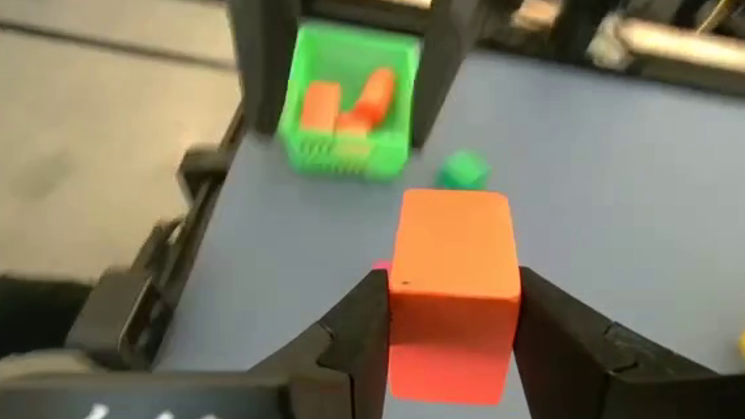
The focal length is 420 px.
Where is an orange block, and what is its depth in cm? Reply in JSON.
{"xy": [456, 270], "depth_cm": 9.5}
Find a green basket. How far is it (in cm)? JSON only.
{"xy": [352, 106], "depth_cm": 42.4}
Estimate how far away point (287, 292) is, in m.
0.288
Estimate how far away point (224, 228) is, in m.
0.310
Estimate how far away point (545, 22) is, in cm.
58.4
